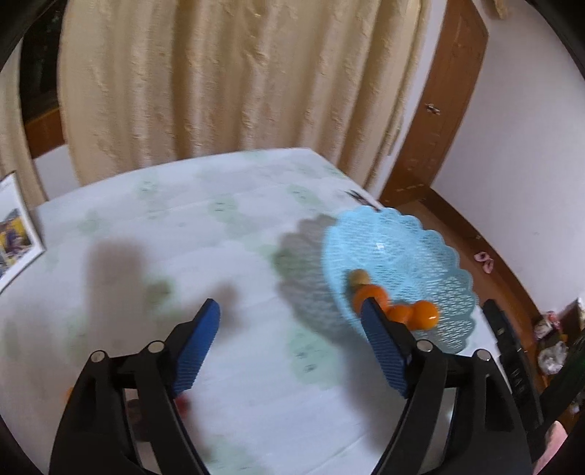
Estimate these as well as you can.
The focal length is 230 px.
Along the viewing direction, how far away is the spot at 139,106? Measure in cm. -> Approx. 34.3 cm
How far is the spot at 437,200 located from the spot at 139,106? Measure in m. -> Approx. 2.523 m
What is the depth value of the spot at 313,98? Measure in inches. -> Approx. 24.0 in
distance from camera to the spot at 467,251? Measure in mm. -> Approx. 1704 mm
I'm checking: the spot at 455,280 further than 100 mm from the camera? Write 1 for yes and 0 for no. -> 1
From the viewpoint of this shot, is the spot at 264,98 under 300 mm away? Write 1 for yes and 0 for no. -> 0
